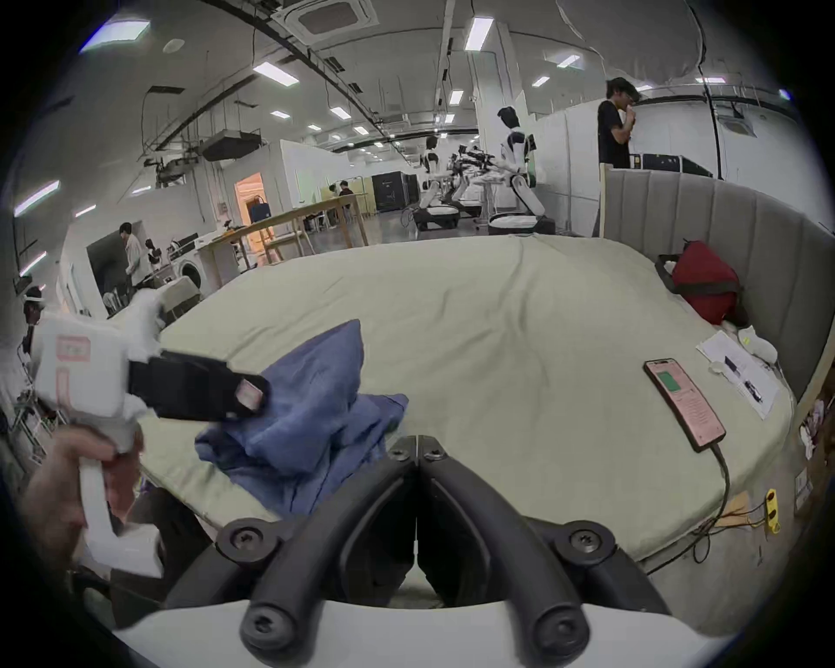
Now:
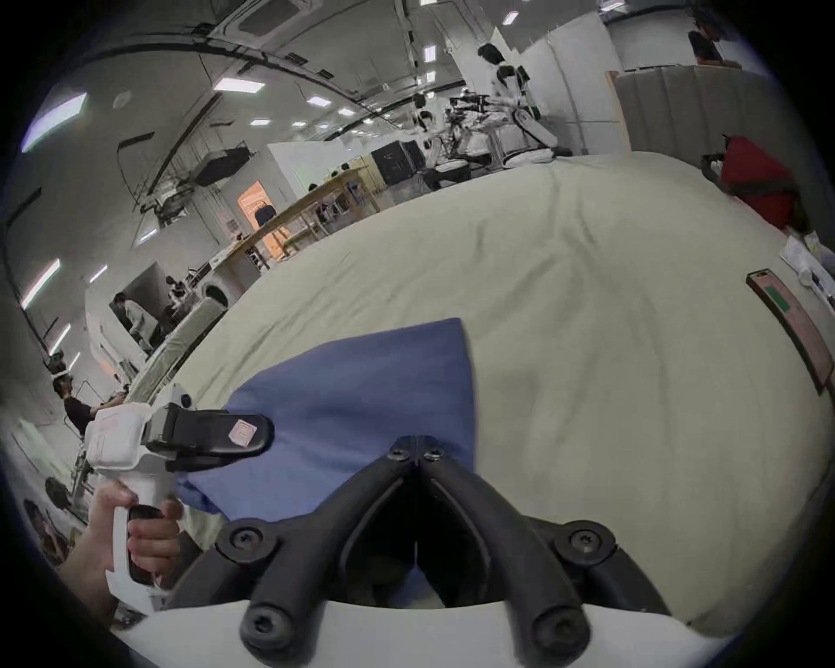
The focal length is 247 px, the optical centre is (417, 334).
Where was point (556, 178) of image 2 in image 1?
[522, 260]
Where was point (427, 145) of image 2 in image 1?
[425, 186]
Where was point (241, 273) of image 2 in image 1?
[218, 260]
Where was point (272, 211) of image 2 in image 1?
[267, 209]
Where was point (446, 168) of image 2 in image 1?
[437, 211]
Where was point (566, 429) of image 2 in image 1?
[464, 438]
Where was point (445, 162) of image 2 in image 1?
[437, 206]
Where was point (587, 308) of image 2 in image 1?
[499, 371]
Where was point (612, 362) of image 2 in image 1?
[504, 406]
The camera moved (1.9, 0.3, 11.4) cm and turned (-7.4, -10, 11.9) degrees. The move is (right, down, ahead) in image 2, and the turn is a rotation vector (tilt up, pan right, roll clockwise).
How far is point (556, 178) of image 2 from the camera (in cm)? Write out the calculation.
In image 1: (522, 260)
Lens distortion: too large to triangulate
Depth by eye ≈ 49.7 cm
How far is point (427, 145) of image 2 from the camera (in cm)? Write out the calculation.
In image 1: (425, 186)
Lens distortion: too large to triangulate
Depth by eye ≈ 299.2 cm
